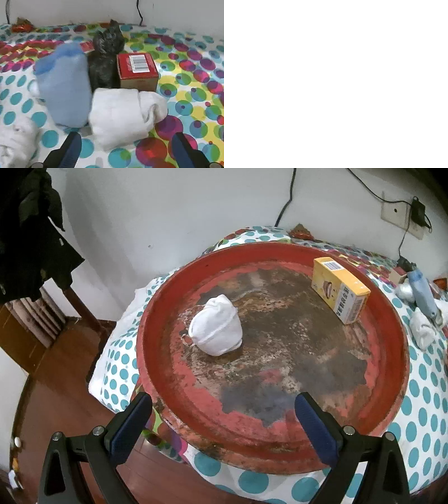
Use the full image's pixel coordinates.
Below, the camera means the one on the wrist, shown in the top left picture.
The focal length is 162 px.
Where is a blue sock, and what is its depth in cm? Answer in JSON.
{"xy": [66, 87], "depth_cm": 16.0}
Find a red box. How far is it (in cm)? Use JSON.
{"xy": [138, 72], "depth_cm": 18.2}
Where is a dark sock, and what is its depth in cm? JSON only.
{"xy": [106, 55], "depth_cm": 20.1}
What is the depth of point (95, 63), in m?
0.19
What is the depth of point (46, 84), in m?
0.17
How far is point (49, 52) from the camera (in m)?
0.29
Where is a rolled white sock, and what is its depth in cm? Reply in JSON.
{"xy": [123, 116], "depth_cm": 14.4}
